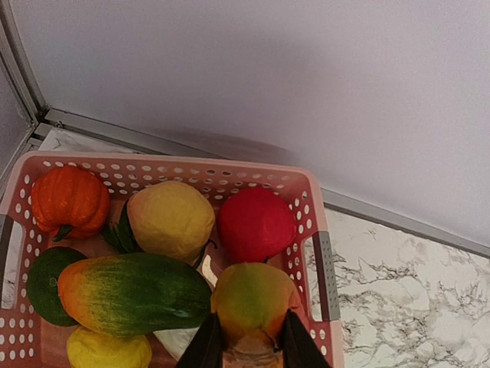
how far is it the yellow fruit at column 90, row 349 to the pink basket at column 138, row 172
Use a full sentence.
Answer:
A string stretched from the yellow fruit at column 90, row 349 to the pink basket at column 138, row 172 would measure 16.0 cm.
